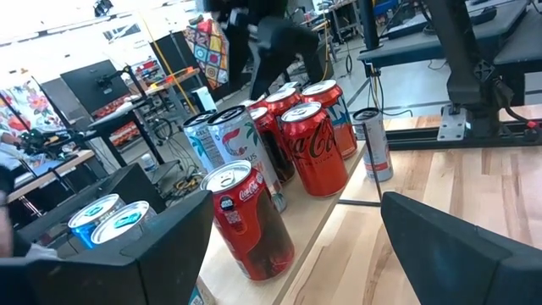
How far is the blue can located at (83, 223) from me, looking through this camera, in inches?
10.5 in

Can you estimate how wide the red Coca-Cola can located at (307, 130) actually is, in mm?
61 mm

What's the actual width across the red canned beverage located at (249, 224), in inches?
2.3 in

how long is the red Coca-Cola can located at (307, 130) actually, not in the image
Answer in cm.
13.2 cm

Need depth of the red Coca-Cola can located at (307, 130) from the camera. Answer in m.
0.348 m

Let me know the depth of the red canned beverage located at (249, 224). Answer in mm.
258 mm

